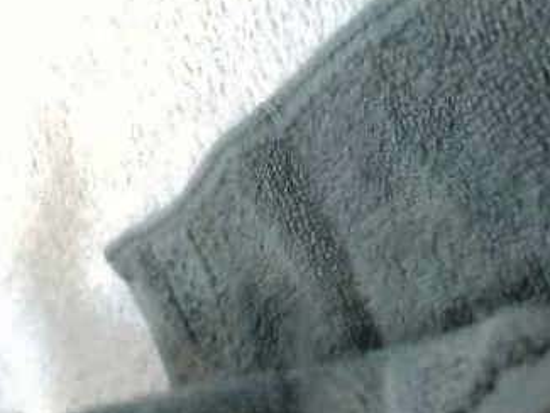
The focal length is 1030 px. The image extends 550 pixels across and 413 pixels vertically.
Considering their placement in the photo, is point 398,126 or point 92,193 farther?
point 92,193

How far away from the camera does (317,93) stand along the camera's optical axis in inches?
10.00

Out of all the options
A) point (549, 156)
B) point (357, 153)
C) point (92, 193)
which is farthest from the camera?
point (92, 193)

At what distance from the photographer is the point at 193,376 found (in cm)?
36.7

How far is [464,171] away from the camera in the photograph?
0.218m

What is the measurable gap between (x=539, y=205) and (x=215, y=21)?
11.7 cm

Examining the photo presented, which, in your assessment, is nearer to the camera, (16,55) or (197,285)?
(197,285)

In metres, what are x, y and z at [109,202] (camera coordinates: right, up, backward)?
(-0.061, 0.001, -0.395)

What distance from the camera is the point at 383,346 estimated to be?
0.258m

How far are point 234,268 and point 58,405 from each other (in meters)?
0.254

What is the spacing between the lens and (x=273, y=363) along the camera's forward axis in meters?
0.318

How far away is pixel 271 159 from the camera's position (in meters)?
0.282

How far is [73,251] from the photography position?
0.448 metres

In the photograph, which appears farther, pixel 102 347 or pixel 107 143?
pixel 102 347

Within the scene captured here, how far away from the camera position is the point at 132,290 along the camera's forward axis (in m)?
0.395

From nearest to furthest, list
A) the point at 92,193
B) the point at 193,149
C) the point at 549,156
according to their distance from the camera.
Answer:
the point at 549,156
the point at 193,149
the point at 92,193

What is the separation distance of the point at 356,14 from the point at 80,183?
0.207 m

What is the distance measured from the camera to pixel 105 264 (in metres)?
0.419

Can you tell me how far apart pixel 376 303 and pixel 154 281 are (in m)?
0.131

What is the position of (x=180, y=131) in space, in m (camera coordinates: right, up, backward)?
(-0.029, 0.023, -0.324)

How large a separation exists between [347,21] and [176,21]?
0.083m

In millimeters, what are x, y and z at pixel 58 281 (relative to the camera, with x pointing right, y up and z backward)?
(-97, -35, -477)

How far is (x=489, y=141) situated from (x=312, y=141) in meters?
0.063
